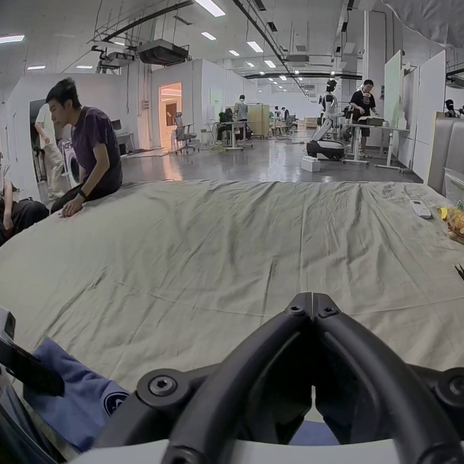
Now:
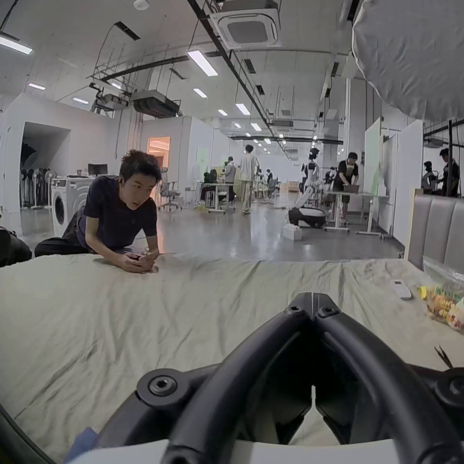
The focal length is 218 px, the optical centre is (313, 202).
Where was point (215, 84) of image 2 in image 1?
[223, 25]
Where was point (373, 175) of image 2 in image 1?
[393, 109]
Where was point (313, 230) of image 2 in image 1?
[331, 162]
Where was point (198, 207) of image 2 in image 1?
[215, 147]
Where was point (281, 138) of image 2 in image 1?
[297, 74]
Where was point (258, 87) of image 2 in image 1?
[270, 24]
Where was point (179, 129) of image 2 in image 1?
[190, 73]
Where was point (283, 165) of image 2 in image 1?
[300, 103]
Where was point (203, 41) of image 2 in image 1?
out of view
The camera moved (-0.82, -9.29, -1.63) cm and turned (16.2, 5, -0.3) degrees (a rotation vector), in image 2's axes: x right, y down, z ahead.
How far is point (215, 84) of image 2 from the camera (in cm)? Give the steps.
In image 1: (223, 25)
Lens distortion: too large to triangulate
Depth by eye ≈ 624.7 cm
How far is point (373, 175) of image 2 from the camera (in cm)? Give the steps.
In image 1: (393, 109)
Lens distortion: too large to triangulate
Depth by eye ≈ 408.2 cm
